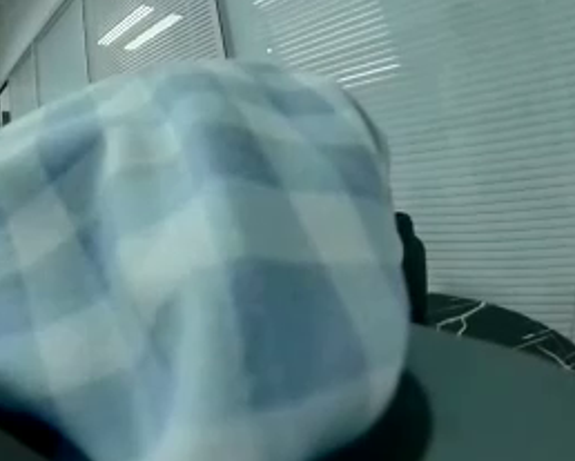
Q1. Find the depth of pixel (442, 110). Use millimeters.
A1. 791 millimeters.

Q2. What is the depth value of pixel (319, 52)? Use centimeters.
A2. 89.8 centimeters.

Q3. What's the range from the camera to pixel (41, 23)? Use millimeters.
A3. 1777 millimeters.

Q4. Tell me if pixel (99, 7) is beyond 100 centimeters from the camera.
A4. Yes.

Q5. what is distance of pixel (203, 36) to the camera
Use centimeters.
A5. 107.6 centimeters.

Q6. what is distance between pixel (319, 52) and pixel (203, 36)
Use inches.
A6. 19.0 inches.

